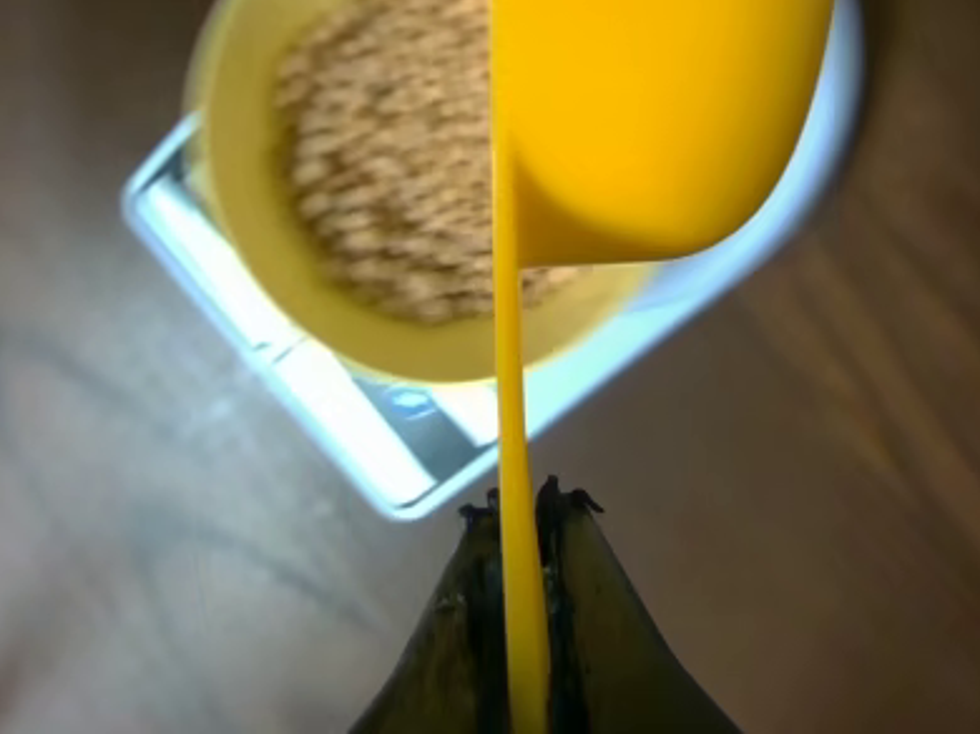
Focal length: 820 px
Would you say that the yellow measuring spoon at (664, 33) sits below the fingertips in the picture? no
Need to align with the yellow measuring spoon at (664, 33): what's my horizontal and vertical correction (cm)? 1.9 cm right; 5.7 cm up
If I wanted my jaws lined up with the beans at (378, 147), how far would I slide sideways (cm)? 3.6 cm left
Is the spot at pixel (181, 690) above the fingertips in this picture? no
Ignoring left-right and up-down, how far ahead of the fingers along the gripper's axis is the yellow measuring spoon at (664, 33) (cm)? 2.7 cm
